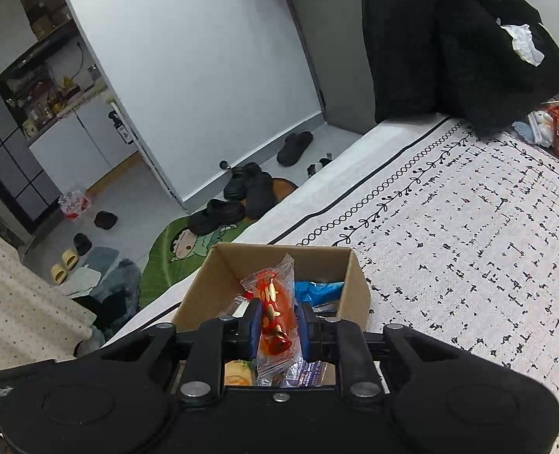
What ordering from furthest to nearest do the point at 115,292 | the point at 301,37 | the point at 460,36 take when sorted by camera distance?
the point at 301,37 > the point at 115,292 > the point at 460,36

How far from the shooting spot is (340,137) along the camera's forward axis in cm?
143.1

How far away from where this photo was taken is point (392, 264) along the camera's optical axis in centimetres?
31.0

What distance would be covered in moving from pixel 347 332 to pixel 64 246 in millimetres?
2239

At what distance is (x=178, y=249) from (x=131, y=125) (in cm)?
58.7

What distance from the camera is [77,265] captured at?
140.3cm

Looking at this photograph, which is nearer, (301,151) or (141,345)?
(141,345)

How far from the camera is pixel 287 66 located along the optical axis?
1.299 meters

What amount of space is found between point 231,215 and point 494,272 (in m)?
1.021

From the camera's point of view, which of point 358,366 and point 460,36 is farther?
point 460,36

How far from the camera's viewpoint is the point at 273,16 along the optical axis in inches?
44.19

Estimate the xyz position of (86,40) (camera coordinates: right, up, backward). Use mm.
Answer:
(-751, 738, -761)

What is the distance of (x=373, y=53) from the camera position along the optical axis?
480mm

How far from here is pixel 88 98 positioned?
172.0 cm

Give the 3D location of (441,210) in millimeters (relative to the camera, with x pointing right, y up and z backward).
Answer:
(208, 22, -329)

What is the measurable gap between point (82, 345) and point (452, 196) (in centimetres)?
95.3

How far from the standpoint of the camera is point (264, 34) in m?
1.150
